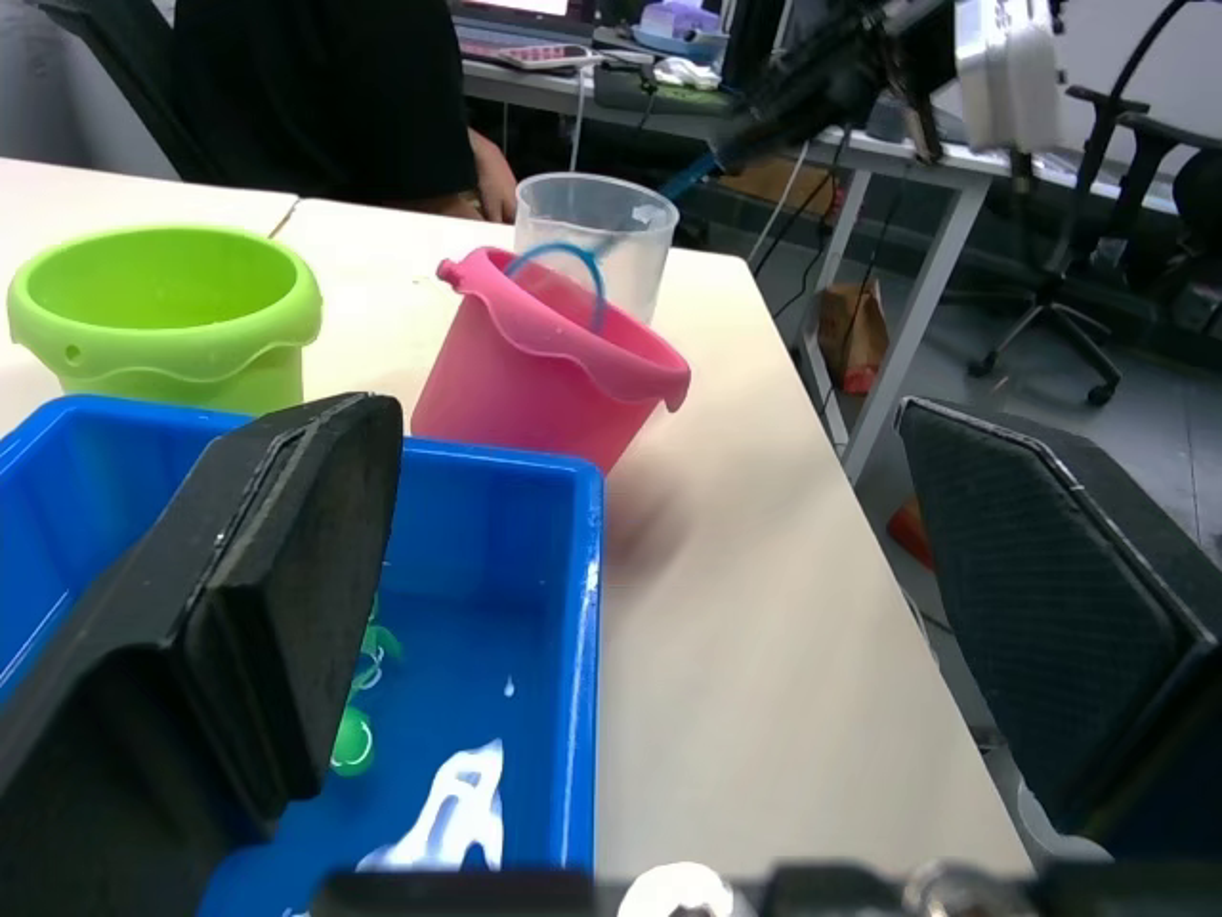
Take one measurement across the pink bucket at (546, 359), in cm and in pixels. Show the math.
Actual span ~ 10.7 cm
Opposite edges: (446, 340), (687, 386)
Span in the image = sqrt((687 - 446)**2 + (386 - 340)**2) = 245 px
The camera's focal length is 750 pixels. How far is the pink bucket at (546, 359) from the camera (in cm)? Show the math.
Depth = focal length * actual span / span in the image = 750 * 10.7 / 245 = 32.8 cm
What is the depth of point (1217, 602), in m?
0.059
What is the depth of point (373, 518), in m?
0.088
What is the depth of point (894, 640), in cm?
34.0
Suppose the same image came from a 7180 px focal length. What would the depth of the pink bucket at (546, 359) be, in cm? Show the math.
Depth = focal length * actual span / span in the image = 7180 * 10.7 / 245 = 313.6 cm
